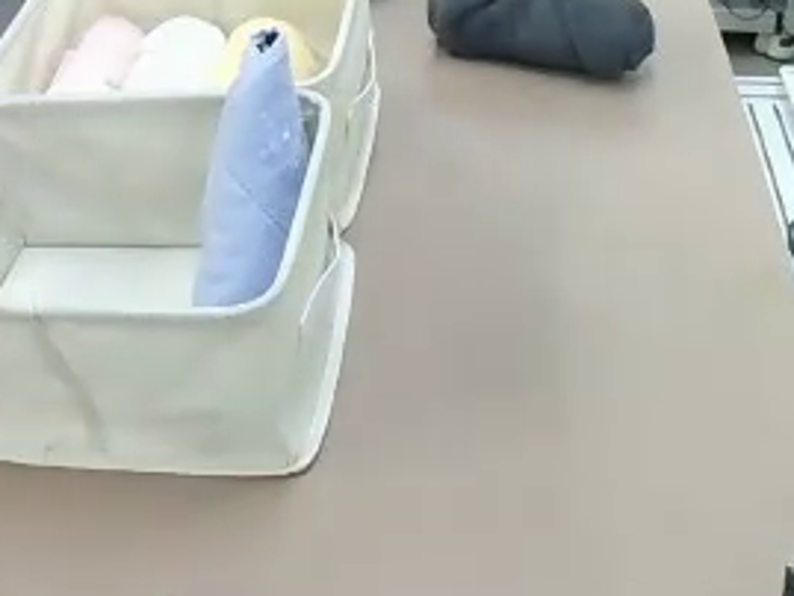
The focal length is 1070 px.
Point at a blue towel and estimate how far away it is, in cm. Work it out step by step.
Location: (258, 163)
Endpoints: (210, 162), (303, 182)
Apparent size = √((303 − 210)² + (182 − 162)²) = 95 px
True size ≈ 5.8 cm
Depth = focal length × true size / apparent size = 1070 × 5.8 / 95 = 65.3 cm
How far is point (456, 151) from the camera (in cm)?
87.5
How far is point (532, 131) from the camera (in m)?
0.89
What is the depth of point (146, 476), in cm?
65.6
